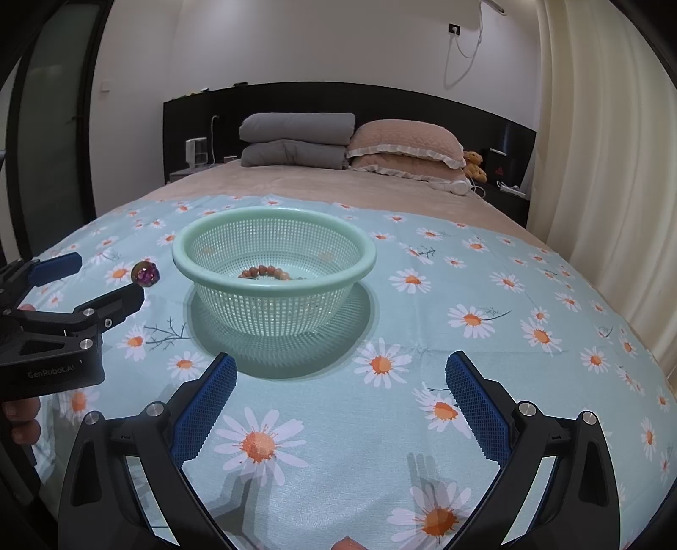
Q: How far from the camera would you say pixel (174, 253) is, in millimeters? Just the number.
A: 193
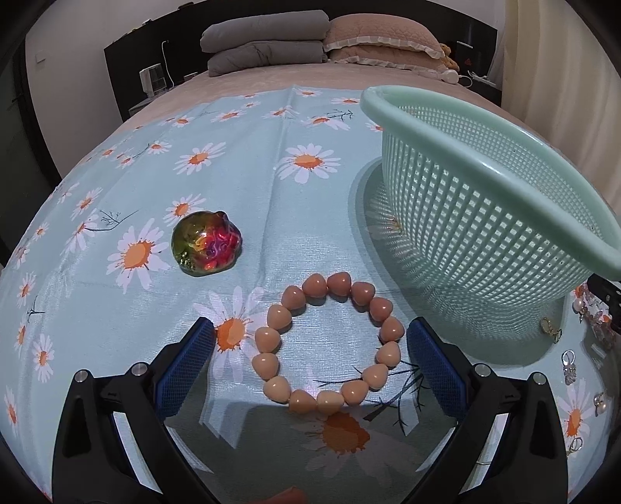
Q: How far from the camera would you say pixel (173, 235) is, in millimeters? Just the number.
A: 132
